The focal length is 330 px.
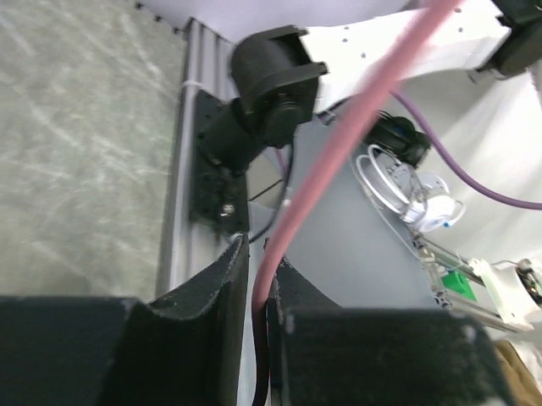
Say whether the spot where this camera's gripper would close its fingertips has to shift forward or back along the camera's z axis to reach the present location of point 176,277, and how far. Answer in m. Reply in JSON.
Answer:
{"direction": "forward", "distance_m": 0.120}

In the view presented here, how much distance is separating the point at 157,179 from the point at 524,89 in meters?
0.970

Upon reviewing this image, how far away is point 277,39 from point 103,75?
18.3 centimetres

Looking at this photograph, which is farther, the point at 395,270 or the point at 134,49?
the point at 395,270

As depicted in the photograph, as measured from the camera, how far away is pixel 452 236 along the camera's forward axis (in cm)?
146.1

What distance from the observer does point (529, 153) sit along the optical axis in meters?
1.048

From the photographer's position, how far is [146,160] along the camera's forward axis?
0.316 meters

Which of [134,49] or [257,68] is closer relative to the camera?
[257,68]

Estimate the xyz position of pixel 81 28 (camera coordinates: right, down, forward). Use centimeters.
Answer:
(-20.2, -19.0, 35.1)

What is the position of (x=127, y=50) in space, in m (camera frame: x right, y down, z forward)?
(-0.166, -0.181, 0.383)

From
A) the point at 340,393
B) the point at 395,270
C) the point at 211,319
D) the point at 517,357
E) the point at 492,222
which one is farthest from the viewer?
the point at 492,222

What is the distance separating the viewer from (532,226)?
4.774 feet

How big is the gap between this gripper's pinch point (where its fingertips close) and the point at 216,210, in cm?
18.4

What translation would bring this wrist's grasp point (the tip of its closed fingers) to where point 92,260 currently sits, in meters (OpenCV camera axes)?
(-0.120, 0.021, 0.084)

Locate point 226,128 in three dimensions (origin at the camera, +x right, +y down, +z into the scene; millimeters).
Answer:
(-44, -78, 338)

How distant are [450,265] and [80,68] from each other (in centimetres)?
75.3

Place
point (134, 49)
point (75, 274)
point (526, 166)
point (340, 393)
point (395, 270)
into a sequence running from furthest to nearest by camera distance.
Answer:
1. point (526, 166)
2. point (395, 270)
3. point (134, 49)
4. point (75, 274)
5. point (340, 393)

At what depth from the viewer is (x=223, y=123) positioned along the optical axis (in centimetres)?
33.9

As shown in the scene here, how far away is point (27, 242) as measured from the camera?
21.2 centimetres

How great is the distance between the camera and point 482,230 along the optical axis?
1.443 meters

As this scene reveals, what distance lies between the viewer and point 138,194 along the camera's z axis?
0.289m

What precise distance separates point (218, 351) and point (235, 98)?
0.291 metres

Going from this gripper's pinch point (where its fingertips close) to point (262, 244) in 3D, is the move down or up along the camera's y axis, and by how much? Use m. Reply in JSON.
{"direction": "down", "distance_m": 0.025}

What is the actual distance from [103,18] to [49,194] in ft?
0.856

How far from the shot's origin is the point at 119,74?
1.158ft

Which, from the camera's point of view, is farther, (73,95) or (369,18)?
(369,18)

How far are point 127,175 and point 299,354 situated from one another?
0.293 metres
